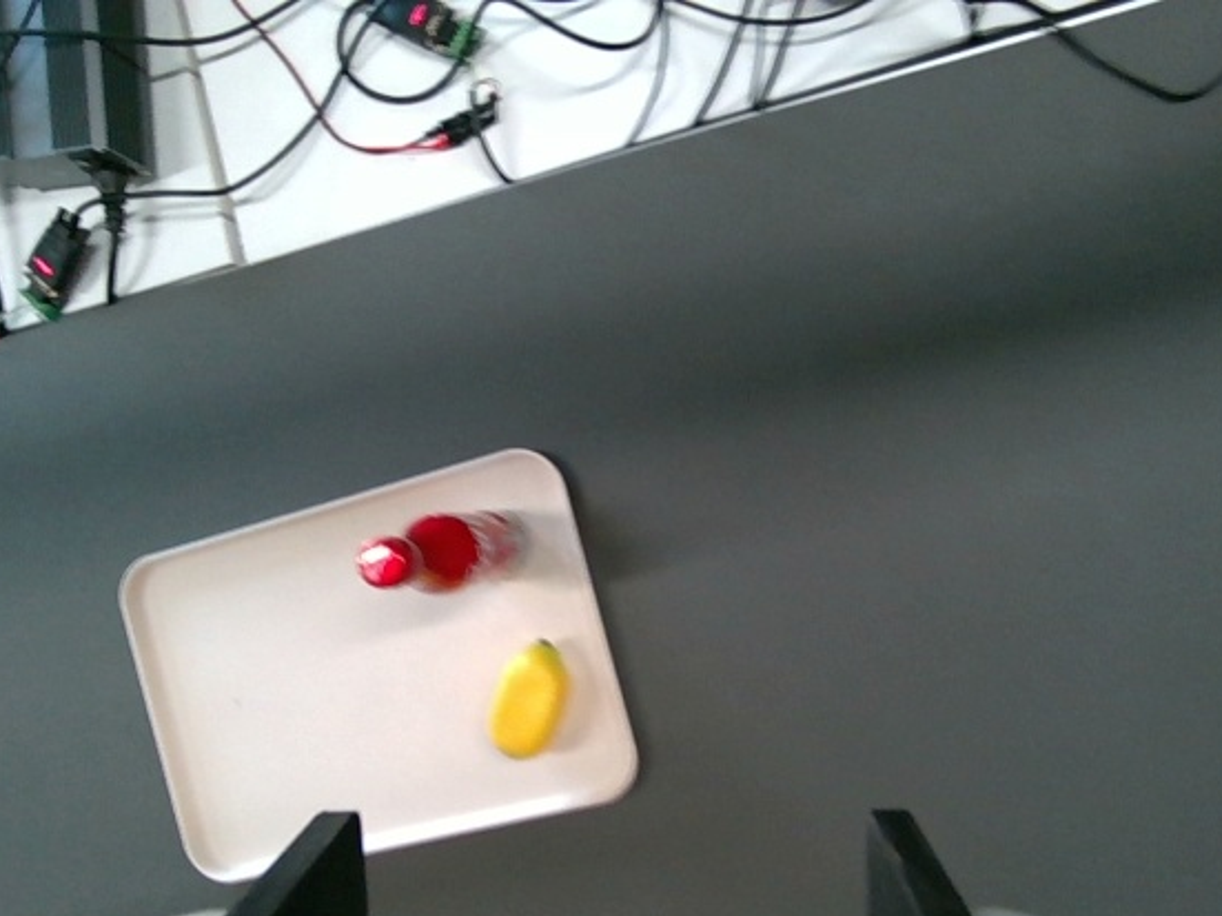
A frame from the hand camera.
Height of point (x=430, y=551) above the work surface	15.9 cm
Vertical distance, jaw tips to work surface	46.2 cm
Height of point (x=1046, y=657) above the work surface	0.0 cm
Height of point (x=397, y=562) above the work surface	18.7 cm
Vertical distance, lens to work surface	61.3 cm
